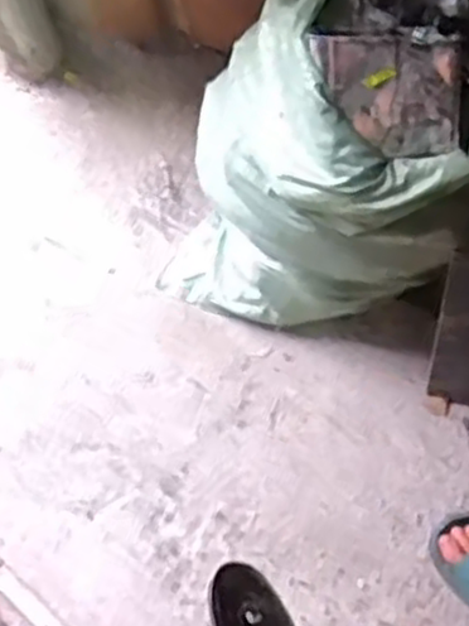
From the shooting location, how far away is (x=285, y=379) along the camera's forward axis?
1.503 meters

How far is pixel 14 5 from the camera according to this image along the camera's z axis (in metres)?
1.427

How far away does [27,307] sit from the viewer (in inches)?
61.04

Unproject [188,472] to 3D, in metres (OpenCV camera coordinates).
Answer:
(-0.072, 0.251, 1.476)

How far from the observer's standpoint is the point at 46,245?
62.58 inches

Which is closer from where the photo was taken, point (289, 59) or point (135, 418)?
point (289, 59)

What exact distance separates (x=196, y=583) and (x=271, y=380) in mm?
330

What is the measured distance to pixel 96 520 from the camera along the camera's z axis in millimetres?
1456

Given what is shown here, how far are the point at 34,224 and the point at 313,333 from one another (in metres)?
0.531

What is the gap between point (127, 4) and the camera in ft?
5.102

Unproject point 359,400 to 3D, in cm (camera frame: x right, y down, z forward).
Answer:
(20.5, 14.0, 147.7)

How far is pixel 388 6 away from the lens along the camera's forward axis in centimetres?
111.8

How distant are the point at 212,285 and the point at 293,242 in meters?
0.354

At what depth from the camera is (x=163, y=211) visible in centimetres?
158.6

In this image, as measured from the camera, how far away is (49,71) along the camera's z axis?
162.8 centimetres

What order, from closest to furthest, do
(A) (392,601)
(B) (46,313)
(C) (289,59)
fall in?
(C) (289,59), (A) (392,601), (B) (46,313)

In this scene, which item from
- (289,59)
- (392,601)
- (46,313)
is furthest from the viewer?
(46,313)

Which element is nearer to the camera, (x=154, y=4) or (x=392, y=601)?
(x=392, y=601)

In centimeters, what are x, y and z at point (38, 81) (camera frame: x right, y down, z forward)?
(-36.3, -42.9, 164.2)

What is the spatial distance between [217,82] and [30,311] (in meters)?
0.548

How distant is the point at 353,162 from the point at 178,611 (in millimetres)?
768

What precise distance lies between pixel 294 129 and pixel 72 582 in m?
0.779

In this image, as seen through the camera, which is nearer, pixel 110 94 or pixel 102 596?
pixel 102 596
